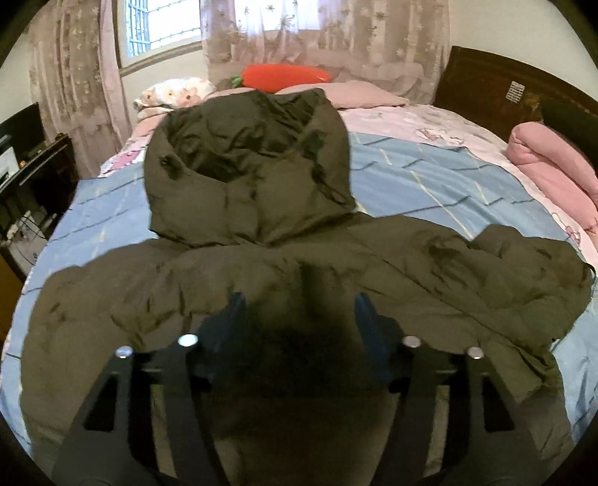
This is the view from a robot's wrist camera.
The distance from the camera to the point at (169, 239) is 27cm.
Along the camera's viewing axis, the point at (324, 82) is 104cm out.
Relative to the point at (458, 178), the point at (107, 178) is further back by 10cm.
The z-distance from the camera to the point at (373, 119) is 78cm.
Seen from the camera, of the point at (259, 153) and the point at (284, 332) the further one is the point at (259, 153).
The point at (284, 332) and the point at (324, 82) sit about 128cm from each other.
